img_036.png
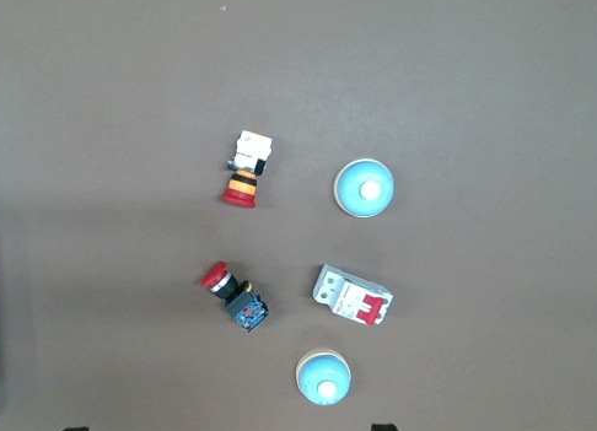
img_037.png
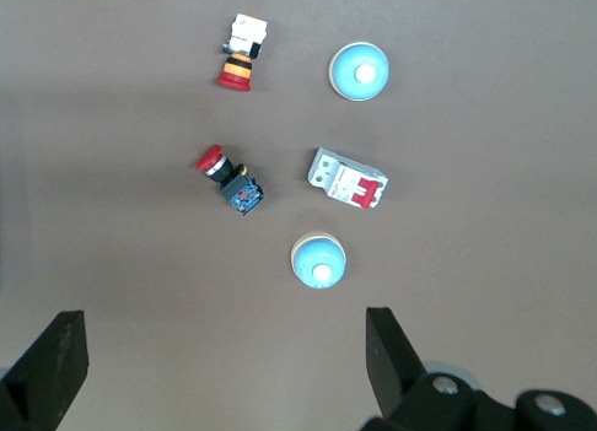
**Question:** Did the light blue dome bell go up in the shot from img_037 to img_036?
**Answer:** no

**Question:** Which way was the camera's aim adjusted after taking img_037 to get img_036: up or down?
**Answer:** up

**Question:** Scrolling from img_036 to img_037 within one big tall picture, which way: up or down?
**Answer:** down

